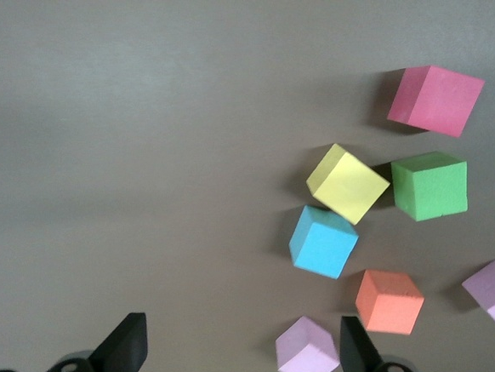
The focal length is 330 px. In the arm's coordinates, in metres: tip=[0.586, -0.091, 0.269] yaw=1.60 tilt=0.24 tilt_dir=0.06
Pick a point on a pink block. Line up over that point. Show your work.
Pink block: pixel (436, 97)
Spot straight below the gripper: (254, 186)
Gap right in the picture ≈ 0.191 m
Gap up in the picture ≈ 0.105 m
Picture right, in the arm's axes = (cos(yaw), sin(yaw)) = (cos(1.60), sin(1.60)) = (-0.029, 1.000)
Picture up, in the arm's axes = (-sin(yaw), cos(yaw)) = (-1.000, -0.029)
Move = gap right × picture right + gap up × picture up = 0.191 × (-0.029, 1.000) + 0.105 × (-1.000, -0.029) = (-0.111, 0.188) m
Goal = tip + move = (0.586, -0.091) + (-0.111, 0.188) = (0.475, 0.097) m
Distance to move = √((-0.111)² + 0.188²) = 0.218 m
Lined up before moving (within 0.02 m)? 0.218 ≥ 0.02, so no
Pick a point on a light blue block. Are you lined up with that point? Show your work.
Light blue block: pixel (323, 240)
Spot straight below the gripper: (254, 186)
Gap right in the picture ≈ 0.082 m
Gap up in the picture ≈ -0.052 m
Picture right, in the arm's axes = (cos(yaw), sin(yaw)) = (cos(1.60), sin(1.60)) = (-0.029, 1.000)
Picture up, in the arm's axes = (-sin(yaw), cos(yaw)) = (-1.000, -0.029)
Move = gap right × picture right + gap up × picture up = 0.082 × (-0.029, 1.000) + (-0.052) × (-1.000, -0.029) = (0.050, 0.084) m
Goal = tip + move = (0.586, -0.091) + (0.050, 0.084) = (0.636, -0.007) m
Distance to move = √(0.050² + 0.084²) = 0.098 m
Lined up (within 0.02 m)? 0.098 ≥ 0.02, so no
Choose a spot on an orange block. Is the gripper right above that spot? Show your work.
Orange block: pixel (389, 300)
Spot straight below the gripper: (254, 186)
Gap right in the picture ≈ 0.172 m
Gap up in the picture ≈ -0.142 m
Picture right, in the arm's axes = (cos(yaw), sin(yaw)) = (cos(1.60), sin(1.60)) = (-0.029, 1.000)
Picture up, in the arm's axes = (-sin(yaw), cos(yaw)) = (-1.000, -0.029)
Move = gap right × picture right + gap up × picture up = 0.172 × (-0.029, 1.000) + (-0.142) × (-1.000, -0.029) = (0.137, 0.176) m
Goal = tip + move = (0.586, -0.091) + (0.137, 0.176) = (0.723, 0.085) m
Distance to move = √(0.137² + 0.176²) = 0.223 m
Lined up (within 0.02 m)? 0.223 ≥ 0.02, so no
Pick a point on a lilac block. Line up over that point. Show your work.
Lilac block: pixel (306, 348)
Spot straight below the gripper: (254, 186)
Gap right in the picture ≈ 0.066 m
Gap up in the picture ≈ -0.217 m
Picture right, in the arm's axes = (cos(yaw), sin(yaw)) = (cos(1.60), sin(1.60)) = (-0.029, 1.000)
Picture up, in the arm's axes = (-sin(yaw), cos(yaw)) = (-1.000, -0.029)
Move = gap right × picture right + gap up × picture up = 0.066 × (-0.029, 1.000) + (-0.217) × (-1.000, -0.029) = (0.215, 0.072) m
Goal = tip + move = (0.586, -0.091) + (0.215, 0.072) = (0.801, -0.019) m
Distance to move = √(0.215² + 0.072²) = 0.227 m
Lined up before moving (within 0.02 m)? 0.227 ≥ 0.02, so no
